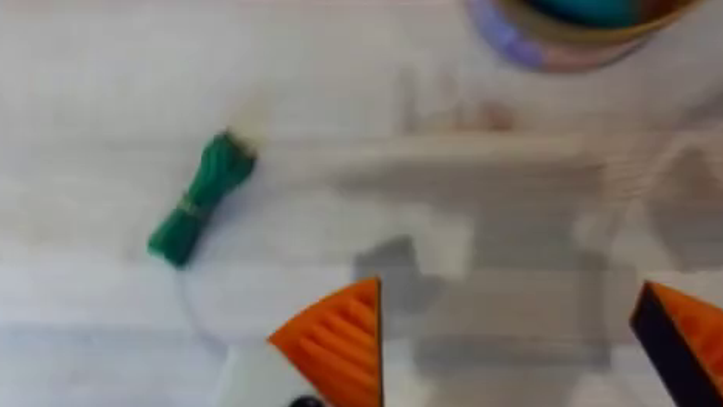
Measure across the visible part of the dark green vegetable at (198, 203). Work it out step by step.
Physical size ≈ 9.5 cm
Opposite edges: (163, 257), (241, 140)
Size in pixels = sqrt((241 - 163)^2 + (257 - 140)^2) = 141 px
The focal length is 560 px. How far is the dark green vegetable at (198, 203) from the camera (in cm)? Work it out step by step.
Depth = focal length * physical size / size in pixels = 560 * 9.5 / 141 = 37.7 cm
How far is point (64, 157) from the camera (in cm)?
40.3
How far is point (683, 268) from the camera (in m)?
0.36
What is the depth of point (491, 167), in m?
0.37
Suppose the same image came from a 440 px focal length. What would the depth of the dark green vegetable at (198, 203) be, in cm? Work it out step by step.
Depth = focal length * physical size / size in pixels = 440 * 9.5 / 141 = 29.6 cm
